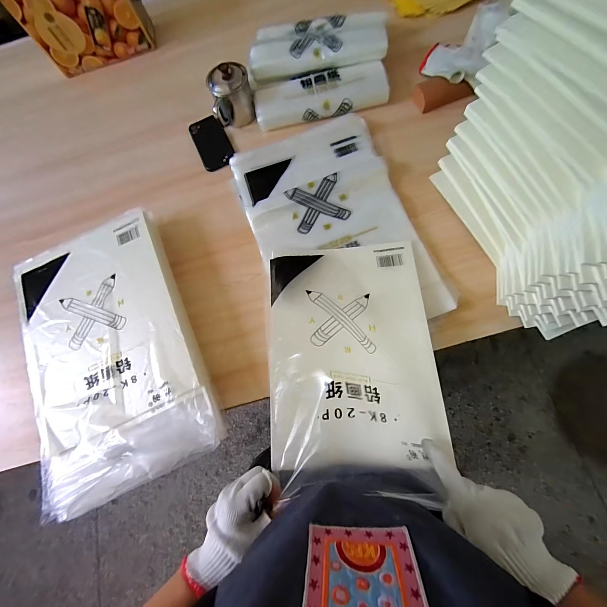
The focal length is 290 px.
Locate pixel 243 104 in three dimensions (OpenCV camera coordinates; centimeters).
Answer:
(-13.4, -44.4, 65.4)

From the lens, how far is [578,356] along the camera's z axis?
1.168 m

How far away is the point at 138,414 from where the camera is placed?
46.5 cm

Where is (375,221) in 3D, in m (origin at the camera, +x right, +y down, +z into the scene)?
(0.141, -0.160, 0.573)

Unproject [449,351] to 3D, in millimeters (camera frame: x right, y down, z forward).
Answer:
(615, 203, 1230)

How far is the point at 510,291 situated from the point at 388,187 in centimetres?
28.9

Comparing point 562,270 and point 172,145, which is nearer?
point 562,270

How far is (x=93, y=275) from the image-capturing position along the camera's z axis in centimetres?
54.3

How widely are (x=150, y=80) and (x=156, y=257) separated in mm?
485

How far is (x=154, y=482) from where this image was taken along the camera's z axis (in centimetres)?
120.4

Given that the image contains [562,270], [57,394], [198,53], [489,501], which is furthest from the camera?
[198,53]

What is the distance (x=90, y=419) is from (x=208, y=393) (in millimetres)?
189

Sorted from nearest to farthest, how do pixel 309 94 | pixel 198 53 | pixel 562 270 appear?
pixel 562 270, pixel 309 94, pixel 198 53

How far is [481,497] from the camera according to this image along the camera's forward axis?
314 mm

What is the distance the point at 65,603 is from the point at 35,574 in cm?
17.7

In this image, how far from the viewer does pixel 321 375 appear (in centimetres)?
39.7

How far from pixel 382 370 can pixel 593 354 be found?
1280 millimetres

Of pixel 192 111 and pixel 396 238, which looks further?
pixel 192 111

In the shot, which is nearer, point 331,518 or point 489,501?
point 331,518

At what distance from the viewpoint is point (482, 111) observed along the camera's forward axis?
0.438 metres

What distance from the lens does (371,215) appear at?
0.577 meters

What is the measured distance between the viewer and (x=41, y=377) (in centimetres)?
49.8

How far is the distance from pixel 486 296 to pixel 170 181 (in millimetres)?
698
